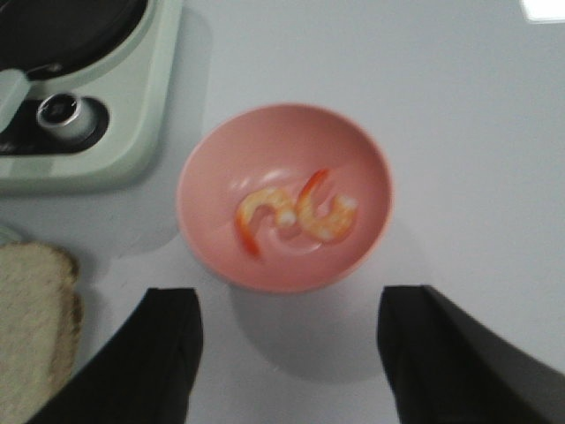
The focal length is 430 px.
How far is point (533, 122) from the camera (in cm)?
33.0
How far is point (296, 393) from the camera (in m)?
0.27
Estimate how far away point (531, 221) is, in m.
0.30
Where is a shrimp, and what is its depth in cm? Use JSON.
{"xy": [327, 229], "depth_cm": 29.9}
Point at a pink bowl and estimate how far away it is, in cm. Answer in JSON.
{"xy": [275, 145], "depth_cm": 31.4}
